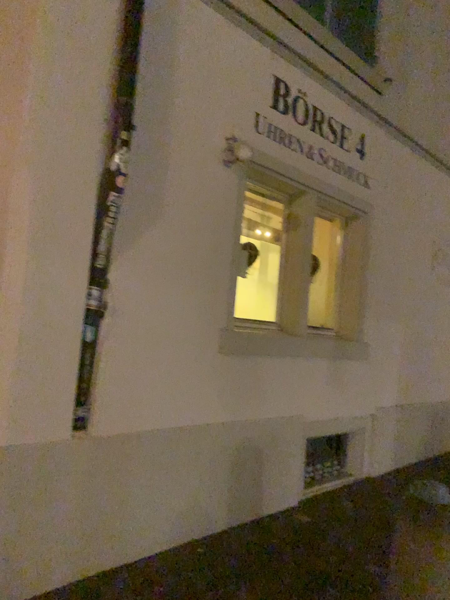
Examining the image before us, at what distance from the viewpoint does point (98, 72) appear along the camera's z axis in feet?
9.00

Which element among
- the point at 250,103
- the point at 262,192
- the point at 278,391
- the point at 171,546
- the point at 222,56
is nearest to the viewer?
the point at 171,546

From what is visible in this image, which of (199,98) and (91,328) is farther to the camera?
(199,98)

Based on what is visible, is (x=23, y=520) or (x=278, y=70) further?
(x=278, y=70)

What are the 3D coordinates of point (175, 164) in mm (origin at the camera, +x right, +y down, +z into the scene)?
(-306, -819, 3162)

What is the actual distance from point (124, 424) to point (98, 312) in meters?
0.69

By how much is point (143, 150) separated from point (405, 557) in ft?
8.81

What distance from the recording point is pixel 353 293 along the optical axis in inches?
190

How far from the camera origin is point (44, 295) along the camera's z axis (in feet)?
8.31

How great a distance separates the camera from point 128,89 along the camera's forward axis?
287 cm

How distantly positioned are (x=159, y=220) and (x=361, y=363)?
2771mm

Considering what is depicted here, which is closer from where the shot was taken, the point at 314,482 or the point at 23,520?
the point at 23,520

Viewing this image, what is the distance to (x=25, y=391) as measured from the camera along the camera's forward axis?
2469 millimetres

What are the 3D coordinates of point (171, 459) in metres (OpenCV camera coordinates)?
(-0.34, 1.05, 3.16)

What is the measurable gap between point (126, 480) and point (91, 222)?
1502 mm

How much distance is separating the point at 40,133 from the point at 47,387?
4.19ft

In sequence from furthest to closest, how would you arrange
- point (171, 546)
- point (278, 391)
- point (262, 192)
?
point (262, 192), point (278, 391), point (171, 546)

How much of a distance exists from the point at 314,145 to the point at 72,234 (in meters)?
2.45

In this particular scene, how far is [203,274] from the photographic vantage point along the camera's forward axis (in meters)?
3.36

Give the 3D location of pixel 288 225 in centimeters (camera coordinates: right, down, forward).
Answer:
(55, -59, 428)

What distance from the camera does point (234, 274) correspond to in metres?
3.62

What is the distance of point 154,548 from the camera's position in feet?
10.2

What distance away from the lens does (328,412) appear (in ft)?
14.9
